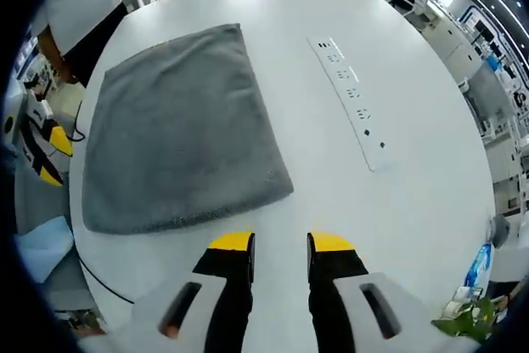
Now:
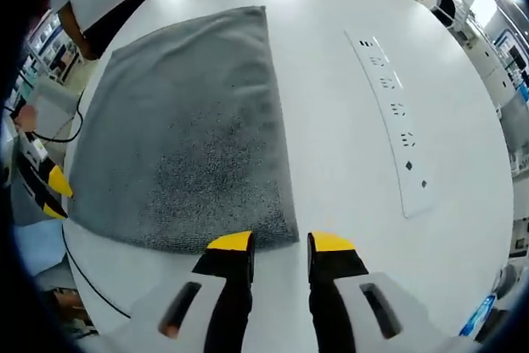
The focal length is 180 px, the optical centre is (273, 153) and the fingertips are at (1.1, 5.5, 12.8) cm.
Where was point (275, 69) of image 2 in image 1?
[256, 77]
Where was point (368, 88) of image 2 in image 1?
[327, 80]
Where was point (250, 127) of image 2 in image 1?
[245, 121]
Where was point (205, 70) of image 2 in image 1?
[200, 84]
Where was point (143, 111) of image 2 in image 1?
[151, 123]
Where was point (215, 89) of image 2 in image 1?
[210, 100]
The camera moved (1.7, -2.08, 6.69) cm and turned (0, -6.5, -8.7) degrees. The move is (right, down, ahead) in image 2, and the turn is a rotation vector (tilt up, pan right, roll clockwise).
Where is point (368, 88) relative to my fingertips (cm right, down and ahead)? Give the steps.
Same point in image 1: (327, 80)
Lens distortion: too large to triangulate
Depth by eye ≈ 19.5 cm
Right of the camera ≈ 12.1 cm
Down from the camera ≈ -8.3 cm
From the fingertips = (right, down, depth) - fingertips = (12.1, -8.3, 19.5) - (1.1, 5.5, 12.8) = (11.0, -13.8, 6.7) cm
Between the fingers? no
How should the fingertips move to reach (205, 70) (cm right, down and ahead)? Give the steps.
Same point in image 1: (200, 84)
Lens distortion: noticeable, but triangulation still works here
With the camera's turn undone = (200, 84) rotated by (0, 6.5, 8.7) degrees = (233, 78)
Shift in x = 233 - 205 = 28 px
Pixels from centre = 233 - 273 = -40 px
Depth = (focal length * move right - pixels from centre * move ahead) / shift = (180 * 1.7 - (-40) * 6.69) / 28 = (306 - (-267.6)) / 28 = 573.6 / 28 = 20.5 cm
Right of the camera ≈ -8.8 cm
Down from the camera ≈ -10.9 cm
From the fingertips = (right, down, depth) - fingertips = (-8.8, -10.9, 20.5) - (1.1, 5.5, 12.8) = (-9.9, -16.4, 7.7) cm
Between the fingers? no
